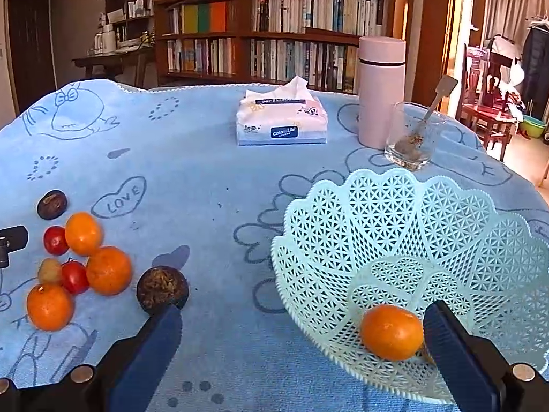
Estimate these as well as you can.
[INFO] the tissue pack physical width: 12.3 cm
